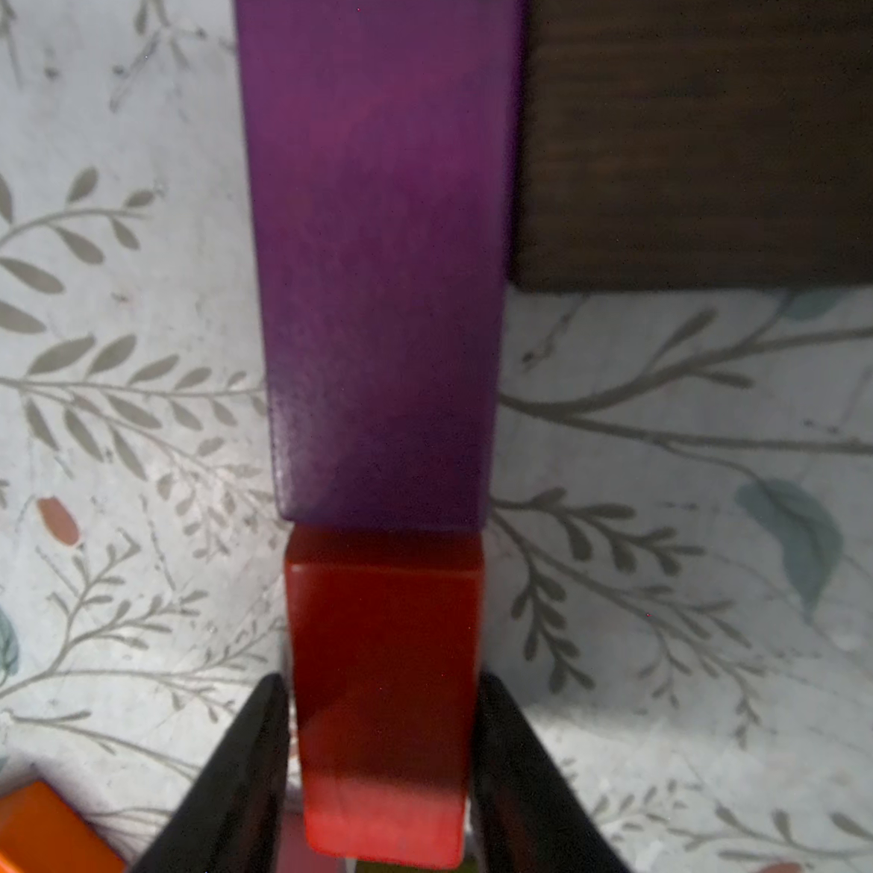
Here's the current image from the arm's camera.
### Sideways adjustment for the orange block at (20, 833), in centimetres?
7.8cm to the left

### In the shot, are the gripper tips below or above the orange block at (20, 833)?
above

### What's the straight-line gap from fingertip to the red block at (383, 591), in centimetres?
3.7cm

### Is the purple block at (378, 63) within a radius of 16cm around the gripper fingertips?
yes

